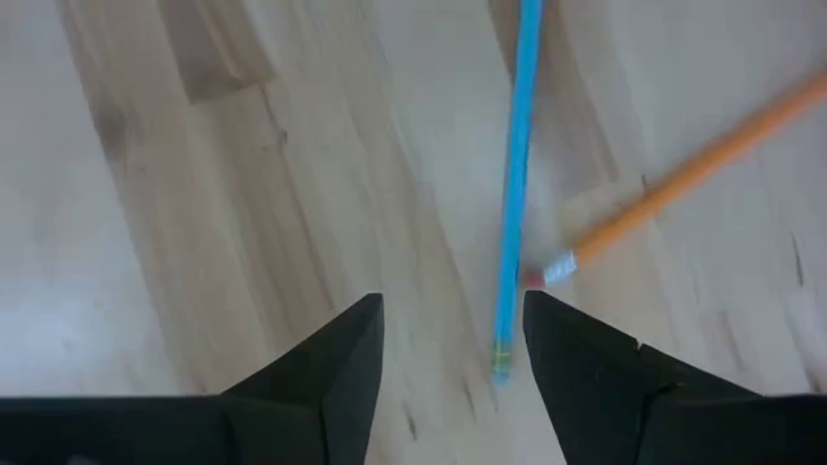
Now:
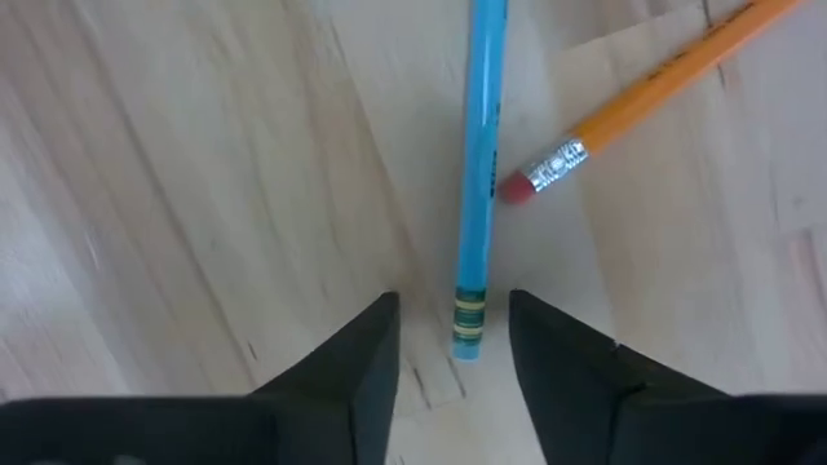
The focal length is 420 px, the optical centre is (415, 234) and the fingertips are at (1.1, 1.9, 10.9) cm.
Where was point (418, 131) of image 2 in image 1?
[474, 244]
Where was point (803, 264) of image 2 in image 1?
[721, 333]
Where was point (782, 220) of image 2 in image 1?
[704, 305]
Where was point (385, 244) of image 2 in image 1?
[454, 314]
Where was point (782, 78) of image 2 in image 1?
[691, 222]
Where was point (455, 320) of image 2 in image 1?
[493, 363]
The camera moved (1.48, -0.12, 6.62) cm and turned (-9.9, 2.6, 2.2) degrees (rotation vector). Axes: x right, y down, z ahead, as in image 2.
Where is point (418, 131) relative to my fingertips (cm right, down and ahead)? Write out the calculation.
In image 1: (474, 244)
Lens distortion: small
Without the rotation = (474, 244) rotated by (9.9, -2.6, -2.2) degrees = (454, 169)
Shift in y = 169 − 131 = 38 px
Pixels from centre = 169 − 234 = -65 px
Depth = (focal length × move down − pixels from centre × move ahead) ÷ shift = (420 × (-0.12) − (-65) × 6.62) ÷ 38 = (-50.4 − (-430.3)) ÷ 38 = 379.9 ÷ 38 = 10.0 cm
Right of the camera = (x − centre x) × depth ÷ focal length = (418 − 415) × 10.0 ÷ 420 = 0.1 cm
Down from the camera = (y − centre y) × depth ÷ focal length = (131 − 234) × 10.0 ÷ 420 = -2.5 cm
Offset = (right, down, depth) − fingertips = (0.1, -2.5, 10.0) − (1.1, 1.9, 10.9) = (-1.0, -4.4, -0.9) cm
Would the fingertips close on that exact spot? no
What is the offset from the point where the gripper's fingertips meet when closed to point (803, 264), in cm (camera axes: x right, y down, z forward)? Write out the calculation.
In image 1: (721, 333)
Lens distortion: small
Without the rotation = (721, 333) rotated by (9.9, -2.6, -2.2) degrees = (688, 246)
Shift in x = 688 − 803 = -115 px
Pixels from centre = 688 − 415 = 273 px
Depth = (focal length × move right − pixels from centre × move ahead) ÷ shift = (420 × 1.48 − 273 × 6.62) ÷ (-115) = (621.6 − 1807.26) ÷ (-115) = -1185.66 ÷ (-115) = 10.3 cm
Right of the camera = (x − centre x) × depth ÷ focal length = (803 − 415) × 10.3 ÷ 420 = 9.5 cm
Down from the camera = (y − centre y) × depth ÷ focal length = (264 − 234) × 10.3 ÷ 420 = 0.7 cm
Offset = (right, down, depth) − fingertips = (9.5, 0.7, 10.3) − (1.1, 1.9, 10.9) = (8.4, -1.2, -0.6) cm
Would the fingertips close on that exact spot? no
